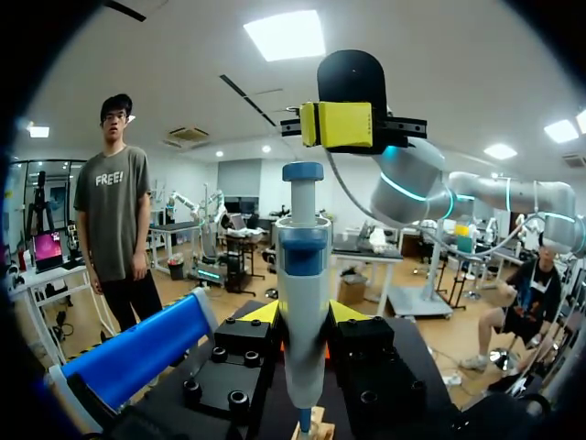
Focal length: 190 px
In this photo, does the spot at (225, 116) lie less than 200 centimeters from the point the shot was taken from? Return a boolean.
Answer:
False
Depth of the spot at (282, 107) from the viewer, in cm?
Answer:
250.5 centimeters.
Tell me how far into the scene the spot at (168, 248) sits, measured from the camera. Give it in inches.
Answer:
99.5 inches.
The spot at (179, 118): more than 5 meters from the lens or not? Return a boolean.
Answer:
False
